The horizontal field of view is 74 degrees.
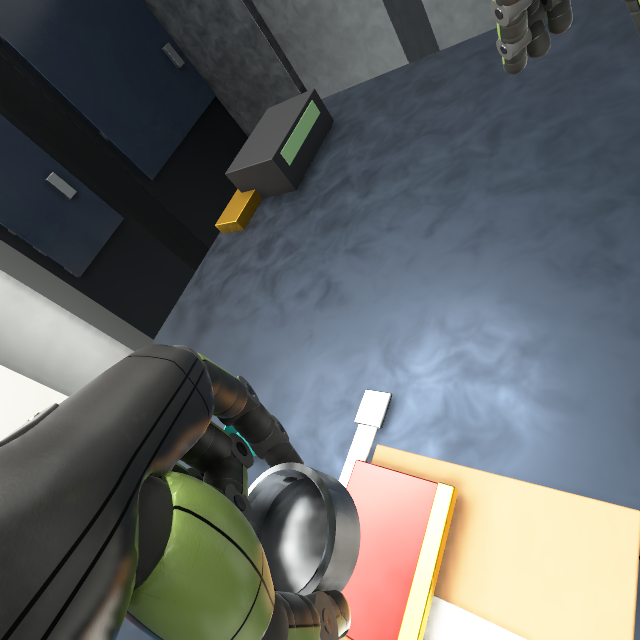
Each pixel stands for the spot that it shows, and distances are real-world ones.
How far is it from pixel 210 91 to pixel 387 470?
88.02 inches

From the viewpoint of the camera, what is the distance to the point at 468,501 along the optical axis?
39.5 cm

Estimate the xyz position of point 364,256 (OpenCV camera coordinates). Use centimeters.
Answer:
(7.2, -10.3, 68.6)

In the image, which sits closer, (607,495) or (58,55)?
(607,495)

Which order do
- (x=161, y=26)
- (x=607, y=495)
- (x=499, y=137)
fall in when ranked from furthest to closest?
(x=161, y=26), (x=499, y=137), (x=607, y=495)

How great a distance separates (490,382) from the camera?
45.3 centimetres

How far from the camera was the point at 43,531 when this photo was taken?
6.6cm

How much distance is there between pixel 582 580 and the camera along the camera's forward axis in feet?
1.055

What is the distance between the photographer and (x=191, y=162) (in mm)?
2105

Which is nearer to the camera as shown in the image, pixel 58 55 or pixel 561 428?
pixel 561 428

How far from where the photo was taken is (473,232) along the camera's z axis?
586 millimetres

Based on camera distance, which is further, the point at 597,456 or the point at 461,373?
the point at 461,373

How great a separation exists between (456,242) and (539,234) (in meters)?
0.106

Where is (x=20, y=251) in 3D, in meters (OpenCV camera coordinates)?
(-1.109, -0.254, 1.572)

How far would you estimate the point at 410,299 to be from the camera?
58.1 cm

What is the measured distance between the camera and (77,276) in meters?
1.701

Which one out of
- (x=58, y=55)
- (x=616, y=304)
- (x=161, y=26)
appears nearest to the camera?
(x=616, y=304)

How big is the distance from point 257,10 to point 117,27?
1.948ft

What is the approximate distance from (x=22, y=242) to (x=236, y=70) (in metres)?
1.228

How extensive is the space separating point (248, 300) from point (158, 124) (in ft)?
5.064

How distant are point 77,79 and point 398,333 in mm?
1818

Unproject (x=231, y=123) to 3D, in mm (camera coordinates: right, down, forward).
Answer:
(-476, -1057, 2284)

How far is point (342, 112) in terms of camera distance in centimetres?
104.2
